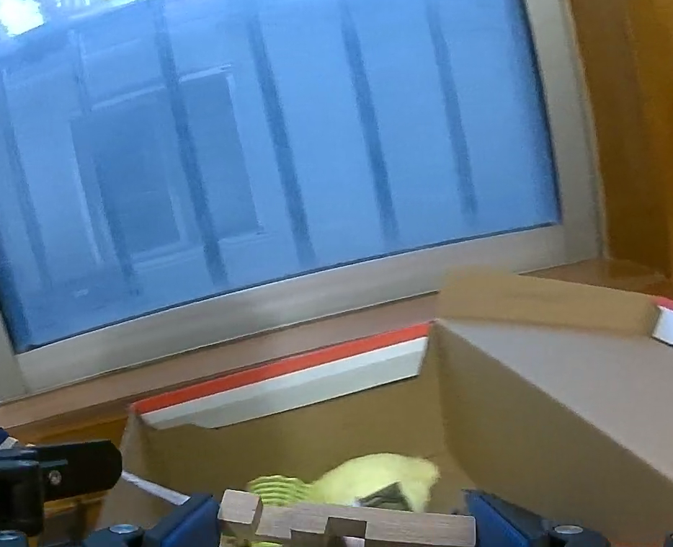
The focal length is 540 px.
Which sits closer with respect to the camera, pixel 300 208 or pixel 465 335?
pixel 465 335

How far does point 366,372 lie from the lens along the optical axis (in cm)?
40.1

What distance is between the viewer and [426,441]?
1.386 ft

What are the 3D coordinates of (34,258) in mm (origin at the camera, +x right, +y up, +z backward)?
(-338, 31, -541)

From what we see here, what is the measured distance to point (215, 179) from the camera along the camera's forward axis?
22.01 inches

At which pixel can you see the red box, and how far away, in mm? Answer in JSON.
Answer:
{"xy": [571, 392], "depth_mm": 261}

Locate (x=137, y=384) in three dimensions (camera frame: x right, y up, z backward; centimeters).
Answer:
(-19.4, -10.2, -48.8)

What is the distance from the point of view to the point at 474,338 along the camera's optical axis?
35.7 centimetres

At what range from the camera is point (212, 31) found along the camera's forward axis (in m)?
0.53

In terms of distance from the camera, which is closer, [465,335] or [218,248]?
[465,335]

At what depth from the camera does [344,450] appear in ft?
1.34

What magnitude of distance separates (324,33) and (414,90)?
0.12 m

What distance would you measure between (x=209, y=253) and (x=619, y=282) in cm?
43.6

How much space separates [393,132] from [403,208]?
8.4 cm

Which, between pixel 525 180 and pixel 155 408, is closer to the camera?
pixel 155 408

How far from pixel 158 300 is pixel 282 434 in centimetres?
25.0

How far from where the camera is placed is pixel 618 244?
1.865 feet

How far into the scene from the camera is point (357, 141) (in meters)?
0.57
